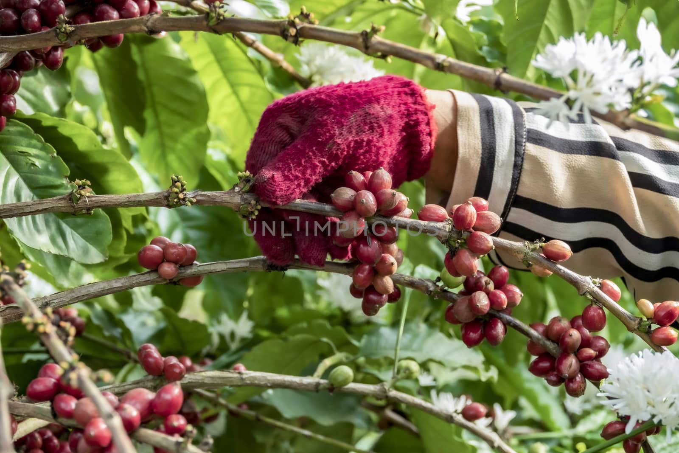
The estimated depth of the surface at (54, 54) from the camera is 47.6 cm.
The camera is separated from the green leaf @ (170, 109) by 61.1 cm.
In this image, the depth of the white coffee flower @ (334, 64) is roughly 62.3 cm.
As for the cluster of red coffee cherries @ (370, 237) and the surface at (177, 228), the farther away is the surface at (177, 228).
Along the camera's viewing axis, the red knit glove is 45.3 cm out.
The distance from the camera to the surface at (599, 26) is 55.0 cm.
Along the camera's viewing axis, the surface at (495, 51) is 63.2 cm out.
